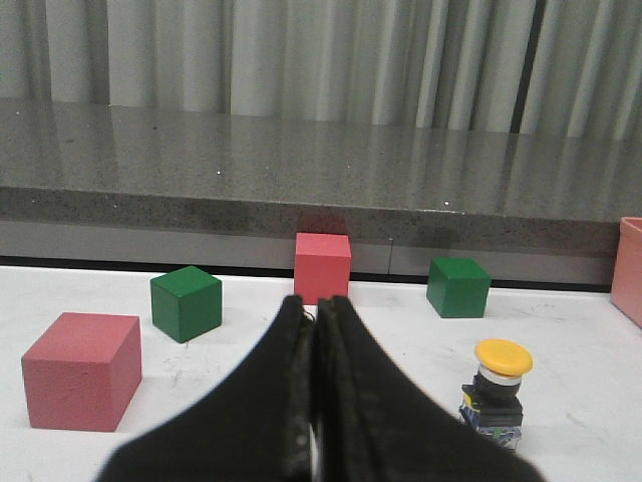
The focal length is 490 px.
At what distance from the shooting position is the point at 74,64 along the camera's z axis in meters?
1.100

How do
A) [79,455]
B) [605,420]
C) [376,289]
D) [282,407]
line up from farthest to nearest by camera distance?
[376,289]
[605,420]
[79,455]
[282,407]

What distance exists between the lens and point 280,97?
1.182 m

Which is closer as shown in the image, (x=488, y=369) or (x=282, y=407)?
(x=282, y=407)

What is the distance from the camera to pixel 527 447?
36.6cm

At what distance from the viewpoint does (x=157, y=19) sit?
44.01 inches

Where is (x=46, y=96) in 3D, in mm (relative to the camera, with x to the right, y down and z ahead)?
(-639, -283, 1153)

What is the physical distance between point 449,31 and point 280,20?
38.8 centimetres

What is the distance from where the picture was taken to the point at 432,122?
1.207 m

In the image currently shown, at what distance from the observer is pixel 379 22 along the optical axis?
1108 mm

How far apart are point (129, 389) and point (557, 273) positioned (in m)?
0.499

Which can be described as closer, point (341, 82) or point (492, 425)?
point (492, 425)

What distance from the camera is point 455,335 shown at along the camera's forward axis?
1.640 feet

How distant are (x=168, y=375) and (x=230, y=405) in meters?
0.375

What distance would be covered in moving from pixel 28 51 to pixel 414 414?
130.6 cm

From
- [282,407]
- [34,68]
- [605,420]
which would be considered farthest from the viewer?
[34,68]

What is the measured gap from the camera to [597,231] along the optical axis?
1.896ft

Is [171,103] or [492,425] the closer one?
[492,425]

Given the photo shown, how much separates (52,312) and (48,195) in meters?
0.140

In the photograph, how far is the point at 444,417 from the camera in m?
0.071

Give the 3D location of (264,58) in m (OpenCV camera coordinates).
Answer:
(-0.130, -0.362, 1.118)

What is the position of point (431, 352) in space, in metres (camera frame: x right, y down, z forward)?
(0.105, 0.128, 0.469)

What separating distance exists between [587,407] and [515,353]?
4.87 inches
